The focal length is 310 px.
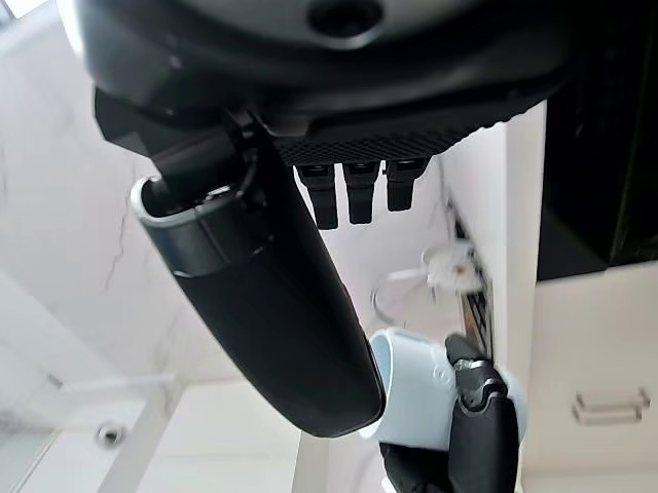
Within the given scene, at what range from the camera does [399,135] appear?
65mm

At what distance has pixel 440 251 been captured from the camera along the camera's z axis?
76.1 cm

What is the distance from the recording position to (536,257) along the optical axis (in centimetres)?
42.6

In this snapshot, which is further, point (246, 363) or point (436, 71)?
point (246, 363)

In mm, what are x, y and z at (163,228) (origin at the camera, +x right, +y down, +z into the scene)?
(-32, -6, 60)

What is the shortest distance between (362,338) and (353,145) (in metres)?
0.05

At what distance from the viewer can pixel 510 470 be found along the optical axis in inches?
7.13

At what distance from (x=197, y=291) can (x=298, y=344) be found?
0.03m

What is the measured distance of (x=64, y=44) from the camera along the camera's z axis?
0.82m

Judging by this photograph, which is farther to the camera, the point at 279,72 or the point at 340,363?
the point at 340,363

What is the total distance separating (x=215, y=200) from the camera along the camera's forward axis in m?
0.06

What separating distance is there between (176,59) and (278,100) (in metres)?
0.01

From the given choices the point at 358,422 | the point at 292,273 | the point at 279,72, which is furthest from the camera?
the point at 358,422

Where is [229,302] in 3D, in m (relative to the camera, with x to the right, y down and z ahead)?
(-0.021, 0.010, 0.067)

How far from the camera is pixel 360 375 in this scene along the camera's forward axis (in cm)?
8.8

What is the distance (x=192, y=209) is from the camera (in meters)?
0.06

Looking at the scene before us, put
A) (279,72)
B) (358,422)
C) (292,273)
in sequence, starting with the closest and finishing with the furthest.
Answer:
(279,72) → (292,273) → (358,422)

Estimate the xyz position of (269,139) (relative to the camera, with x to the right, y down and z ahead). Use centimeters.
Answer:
(-1.2, -2.4, 6.3)

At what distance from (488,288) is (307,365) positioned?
65.8 centimetres

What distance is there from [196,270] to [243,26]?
1.71 inches

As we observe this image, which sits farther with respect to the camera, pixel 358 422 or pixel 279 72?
pixel 358 422

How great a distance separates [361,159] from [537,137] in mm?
349

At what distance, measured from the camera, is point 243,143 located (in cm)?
5.9
